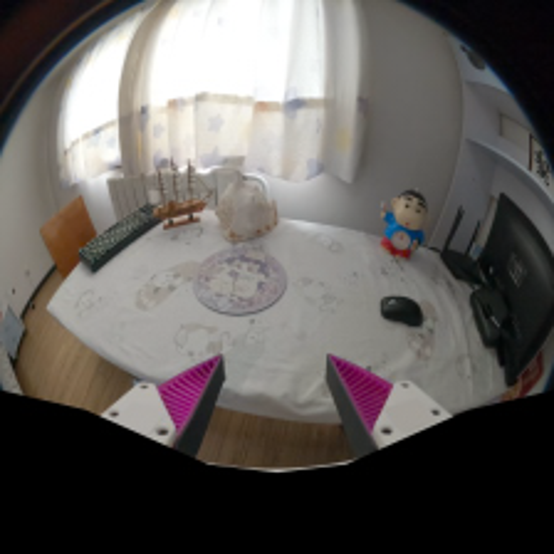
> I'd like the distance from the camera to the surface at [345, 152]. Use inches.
Roughly 27.1 in.
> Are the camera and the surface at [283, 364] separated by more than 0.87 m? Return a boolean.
False
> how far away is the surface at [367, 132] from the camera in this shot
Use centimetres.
Its depth is about 67.3 cm.
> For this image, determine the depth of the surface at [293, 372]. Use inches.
13.9 in from the camera.
